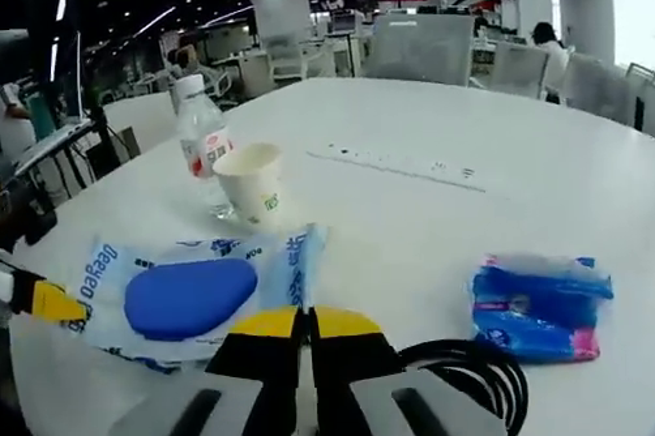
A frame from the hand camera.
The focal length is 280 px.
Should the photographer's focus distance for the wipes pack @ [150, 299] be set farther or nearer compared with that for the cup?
nearer
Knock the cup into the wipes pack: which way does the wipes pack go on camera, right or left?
left
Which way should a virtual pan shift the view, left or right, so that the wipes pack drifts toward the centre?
left
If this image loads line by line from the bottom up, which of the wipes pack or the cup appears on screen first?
the wipes pack
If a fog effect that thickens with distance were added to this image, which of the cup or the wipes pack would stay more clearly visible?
the wipes pack
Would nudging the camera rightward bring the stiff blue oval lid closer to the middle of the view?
no
